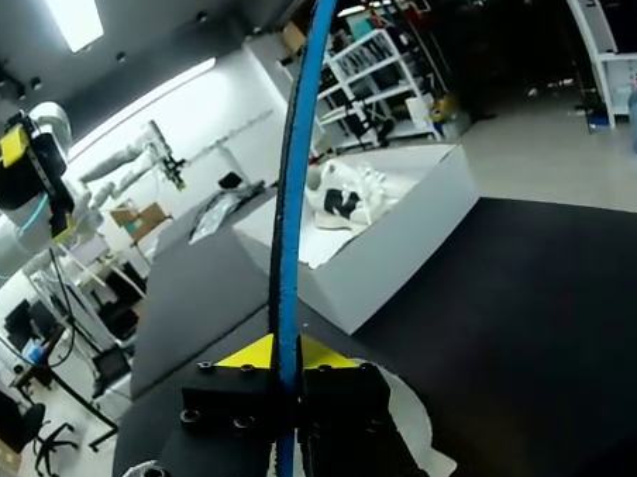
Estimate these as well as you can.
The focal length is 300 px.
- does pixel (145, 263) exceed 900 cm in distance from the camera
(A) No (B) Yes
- (A) No
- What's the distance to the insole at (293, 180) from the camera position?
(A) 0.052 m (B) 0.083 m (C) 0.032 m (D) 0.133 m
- (B) 0.083 m
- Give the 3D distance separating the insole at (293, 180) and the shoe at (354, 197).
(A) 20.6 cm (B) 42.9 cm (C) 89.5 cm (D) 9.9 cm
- (B) 42.9 cm
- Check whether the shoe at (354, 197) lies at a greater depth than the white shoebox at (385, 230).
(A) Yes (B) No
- (A) Yes
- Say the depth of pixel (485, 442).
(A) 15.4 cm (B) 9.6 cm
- (A) 15.4 cm
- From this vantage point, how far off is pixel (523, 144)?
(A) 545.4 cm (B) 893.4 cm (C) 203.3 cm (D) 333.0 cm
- (C) 203.3 cm
